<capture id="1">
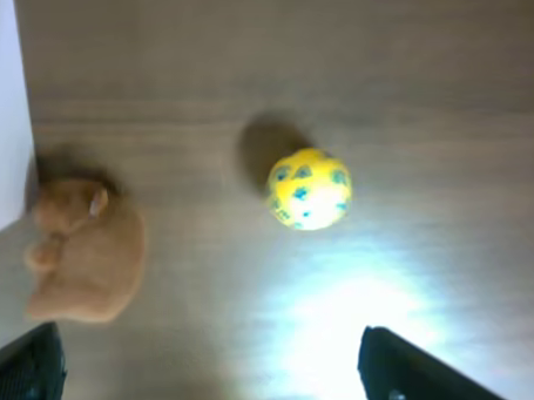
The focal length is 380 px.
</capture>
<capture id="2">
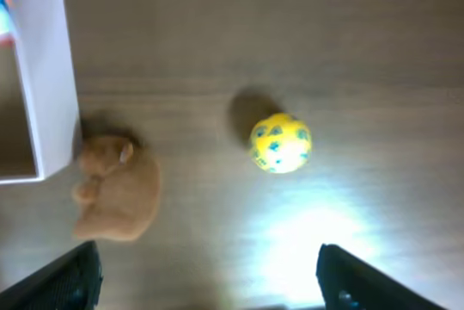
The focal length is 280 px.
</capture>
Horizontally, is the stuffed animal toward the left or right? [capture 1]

left

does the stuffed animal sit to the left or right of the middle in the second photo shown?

left

